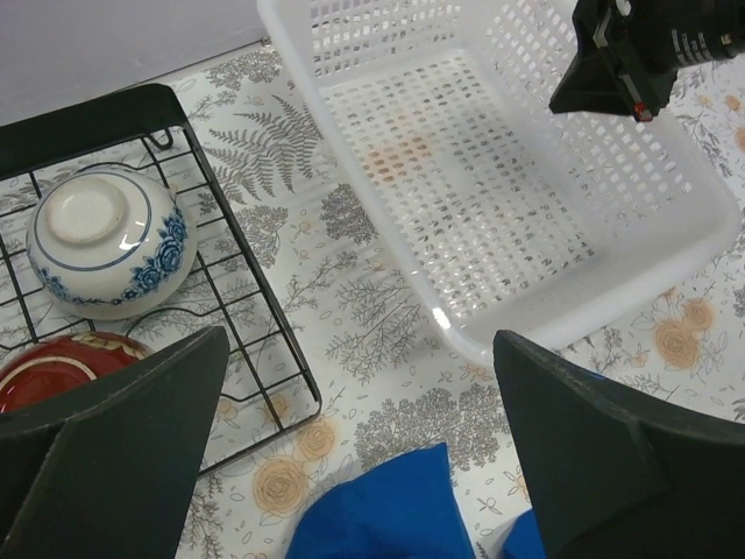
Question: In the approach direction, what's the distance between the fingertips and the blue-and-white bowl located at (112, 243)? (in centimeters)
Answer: 12.8 cm.

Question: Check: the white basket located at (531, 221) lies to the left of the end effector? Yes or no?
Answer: No.

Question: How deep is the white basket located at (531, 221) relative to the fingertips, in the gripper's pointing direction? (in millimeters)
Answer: 243 mm.

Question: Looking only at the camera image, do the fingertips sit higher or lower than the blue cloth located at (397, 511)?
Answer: Higher.

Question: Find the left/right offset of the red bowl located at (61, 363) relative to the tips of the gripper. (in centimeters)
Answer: 17.2 cm to the left.

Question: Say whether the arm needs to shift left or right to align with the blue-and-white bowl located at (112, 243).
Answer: Left.

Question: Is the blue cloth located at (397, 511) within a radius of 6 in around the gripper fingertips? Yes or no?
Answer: No.

